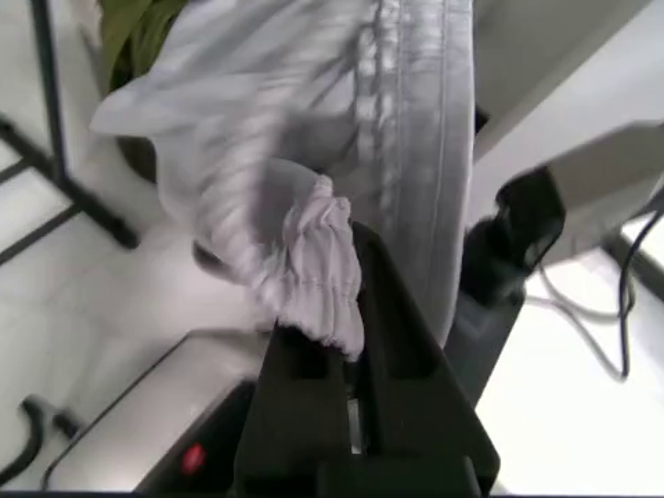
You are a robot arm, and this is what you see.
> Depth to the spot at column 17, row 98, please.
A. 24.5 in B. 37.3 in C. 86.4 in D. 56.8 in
B
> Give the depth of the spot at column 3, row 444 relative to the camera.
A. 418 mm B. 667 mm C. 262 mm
B
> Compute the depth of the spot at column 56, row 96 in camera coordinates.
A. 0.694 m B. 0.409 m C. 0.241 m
A
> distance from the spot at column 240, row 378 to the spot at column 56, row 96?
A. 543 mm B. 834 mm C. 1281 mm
A
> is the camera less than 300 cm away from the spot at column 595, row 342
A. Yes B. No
A
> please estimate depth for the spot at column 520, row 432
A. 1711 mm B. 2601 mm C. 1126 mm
C
